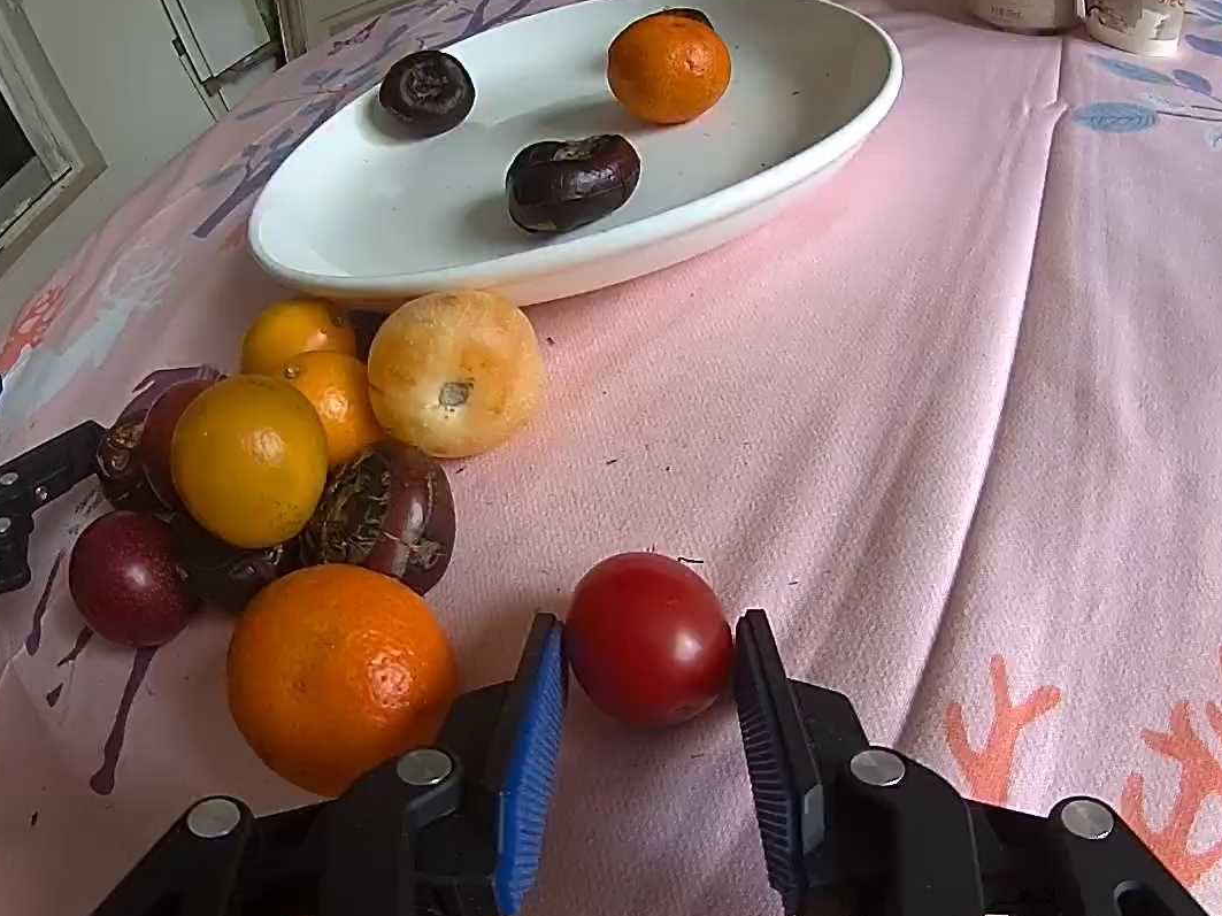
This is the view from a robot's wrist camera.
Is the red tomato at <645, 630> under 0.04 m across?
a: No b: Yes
b

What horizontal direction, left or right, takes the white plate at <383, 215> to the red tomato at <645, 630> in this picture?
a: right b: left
a

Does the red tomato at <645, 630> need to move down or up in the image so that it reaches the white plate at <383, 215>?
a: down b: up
b

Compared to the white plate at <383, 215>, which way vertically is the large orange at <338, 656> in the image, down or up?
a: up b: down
b

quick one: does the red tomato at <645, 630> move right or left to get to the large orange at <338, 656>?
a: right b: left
b

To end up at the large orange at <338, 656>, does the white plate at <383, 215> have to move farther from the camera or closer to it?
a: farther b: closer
b

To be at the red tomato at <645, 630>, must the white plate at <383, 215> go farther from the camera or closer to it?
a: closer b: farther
a

